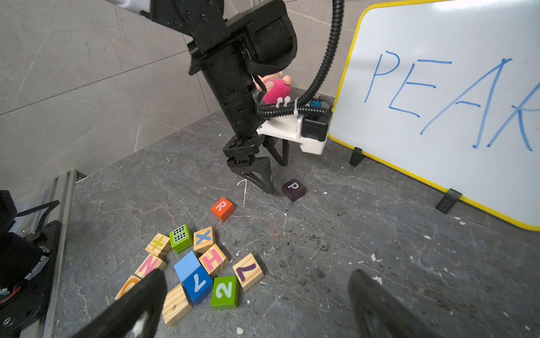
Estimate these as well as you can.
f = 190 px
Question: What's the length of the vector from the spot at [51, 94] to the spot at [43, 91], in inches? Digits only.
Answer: 0.6

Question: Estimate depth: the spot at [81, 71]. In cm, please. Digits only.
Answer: 48.6

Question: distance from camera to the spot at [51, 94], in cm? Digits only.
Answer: 46.8

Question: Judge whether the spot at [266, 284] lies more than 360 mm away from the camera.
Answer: No

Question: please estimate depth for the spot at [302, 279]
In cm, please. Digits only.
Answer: 23.7

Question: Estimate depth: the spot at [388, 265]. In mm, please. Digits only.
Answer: 230

